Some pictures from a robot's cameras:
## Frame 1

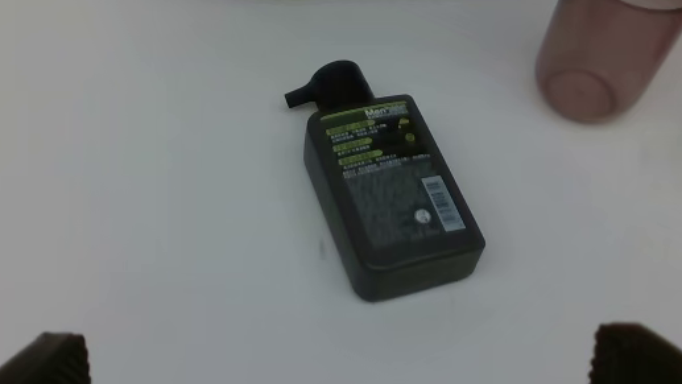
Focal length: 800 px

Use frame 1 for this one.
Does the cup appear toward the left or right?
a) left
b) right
b) right

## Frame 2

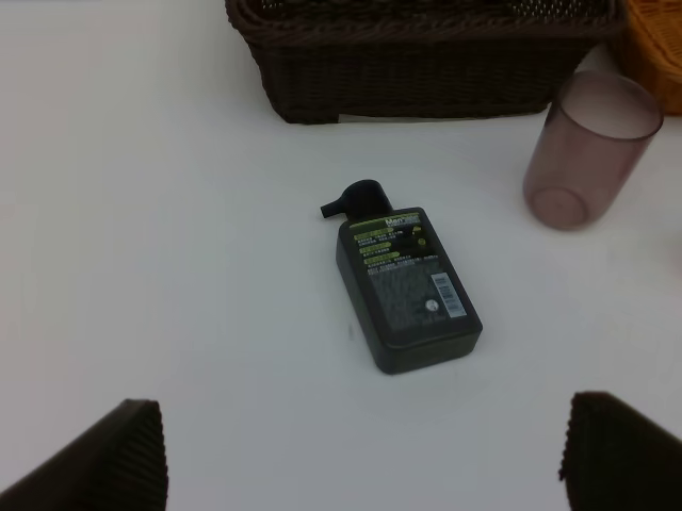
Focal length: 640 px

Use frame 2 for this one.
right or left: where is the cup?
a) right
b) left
a) right

